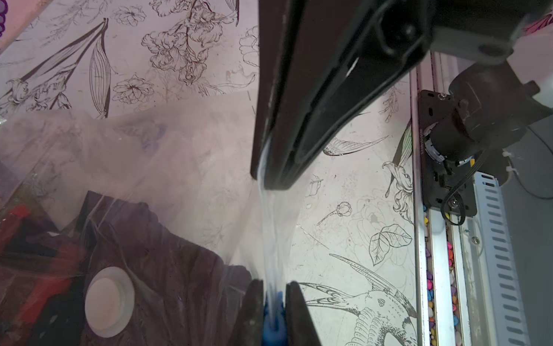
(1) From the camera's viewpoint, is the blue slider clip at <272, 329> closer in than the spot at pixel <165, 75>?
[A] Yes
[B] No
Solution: A
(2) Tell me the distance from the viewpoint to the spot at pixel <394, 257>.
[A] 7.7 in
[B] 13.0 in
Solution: B
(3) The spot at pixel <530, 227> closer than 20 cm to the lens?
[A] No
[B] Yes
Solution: A
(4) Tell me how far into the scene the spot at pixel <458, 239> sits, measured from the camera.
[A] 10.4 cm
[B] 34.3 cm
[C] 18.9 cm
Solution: B
